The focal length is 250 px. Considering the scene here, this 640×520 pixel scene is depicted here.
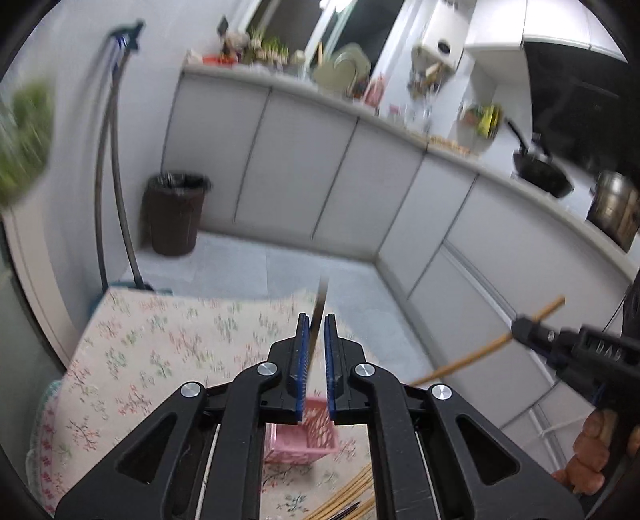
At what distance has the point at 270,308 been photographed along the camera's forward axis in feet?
1.592

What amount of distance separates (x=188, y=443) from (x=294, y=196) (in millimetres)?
1137

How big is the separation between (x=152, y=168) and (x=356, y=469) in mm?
1142

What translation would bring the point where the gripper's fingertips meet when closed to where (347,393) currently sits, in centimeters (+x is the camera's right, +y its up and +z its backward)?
(0.9, -0.9, 5.8)

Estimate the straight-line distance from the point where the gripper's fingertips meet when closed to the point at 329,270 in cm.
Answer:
112.2

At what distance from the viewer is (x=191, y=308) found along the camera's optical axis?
0.408 metres

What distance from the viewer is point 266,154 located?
97.9cm

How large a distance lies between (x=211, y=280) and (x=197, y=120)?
2.209ft

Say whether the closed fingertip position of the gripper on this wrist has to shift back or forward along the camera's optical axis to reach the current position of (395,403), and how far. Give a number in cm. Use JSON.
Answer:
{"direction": "back", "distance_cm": 6.9}

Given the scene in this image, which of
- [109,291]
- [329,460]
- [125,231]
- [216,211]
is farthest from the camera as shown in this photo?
[216,211]

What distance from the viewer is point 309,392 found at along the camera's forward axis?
14.22 inches

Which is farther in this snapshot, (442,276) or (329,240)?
(329,240)

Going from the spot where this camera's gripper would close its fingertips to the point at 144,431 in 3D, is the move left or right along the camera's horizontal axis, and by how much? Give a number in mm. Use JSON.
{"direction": "left", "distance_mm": 48}

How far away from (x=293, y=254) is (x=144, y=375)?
1.012 metres

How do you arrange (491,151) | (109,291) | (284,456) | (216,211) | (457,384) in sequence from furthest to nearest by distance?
(491,151) > (216,211) > (457,384) > (109,291) > (284,456)

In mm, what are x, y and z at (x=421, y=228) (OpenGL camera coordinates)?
(477, 155, -1092)

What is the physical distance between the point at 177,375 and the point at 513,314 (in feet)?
2.880

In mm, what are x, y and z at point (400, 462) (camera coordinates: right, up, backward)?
(19, -48, -42)

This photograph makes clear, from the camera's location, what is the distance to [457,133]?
128.3cm

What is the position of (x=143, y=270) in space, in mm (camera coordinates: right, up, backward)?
(-680, -35, -767)

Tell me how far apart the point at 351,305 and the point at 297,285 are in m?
0.255

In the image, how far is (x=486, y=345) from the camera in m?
0.663

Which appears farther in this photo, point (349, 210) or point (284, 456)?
point (349, 210)

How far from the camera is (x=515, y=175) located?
0.817m

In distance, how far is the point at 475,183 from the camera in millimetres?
803

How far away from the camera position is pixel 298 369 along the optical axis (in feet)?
0.268
